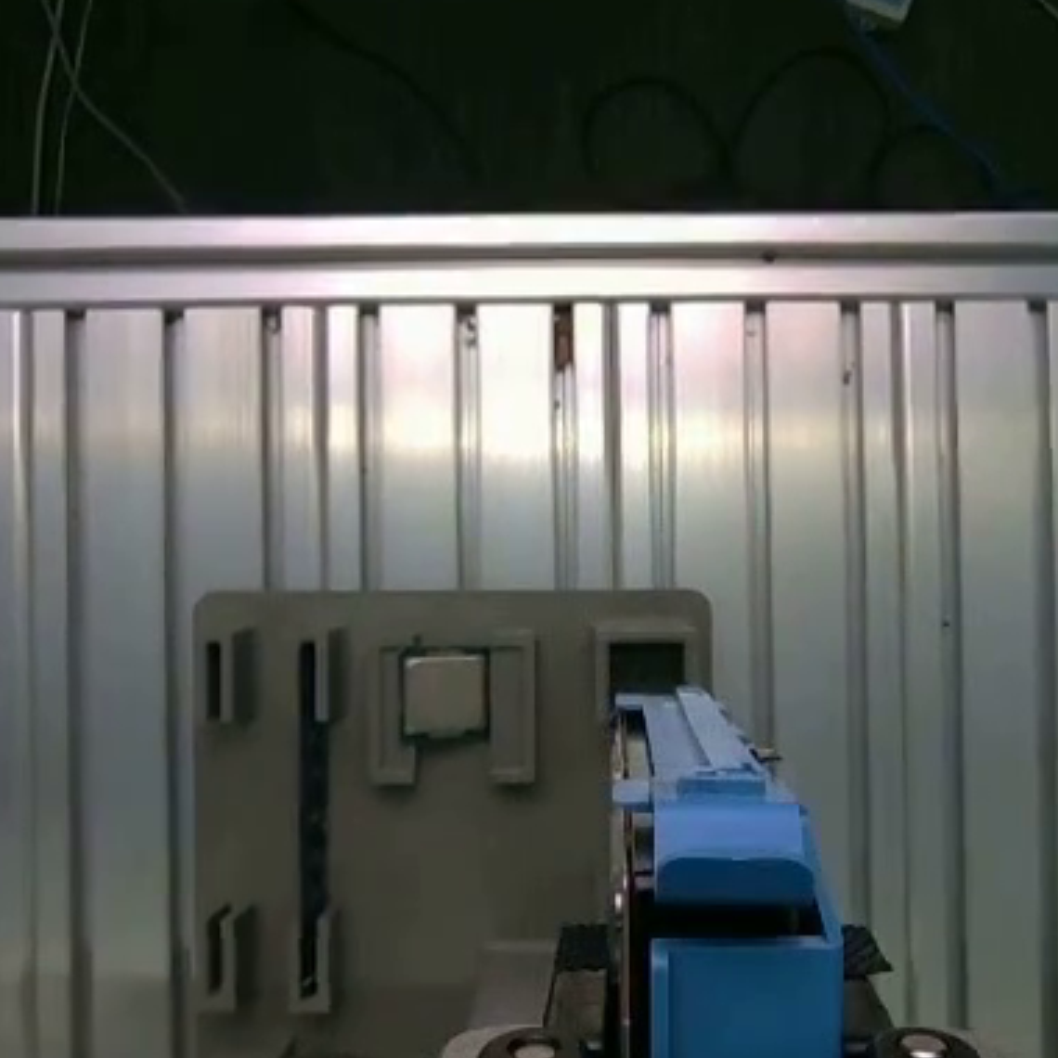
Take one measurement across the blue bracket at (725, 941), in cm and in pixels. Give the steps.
Real size ≈ 2.1 cm
Edges: (649, 949), (840, 929)
Size in the image = √((840 - 649)² + (949 - 929)²) = 192 px
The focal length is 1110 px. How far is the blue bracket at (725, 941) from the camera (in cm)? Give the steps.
Distance from the camera = focal length · real size / size in the image = 1110 · 2.1 / 192 = 12.1 cm
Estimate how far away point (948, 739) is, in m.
0.462
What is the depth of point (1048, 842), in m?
0.462
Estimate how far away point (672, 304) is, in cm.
46.0
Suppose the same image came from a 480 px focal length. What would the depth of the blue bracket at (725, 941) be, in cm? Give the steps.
Distance from the camera = focal length · real size / size in the image = 480 · 2.1 / 192 = 5.2 cm
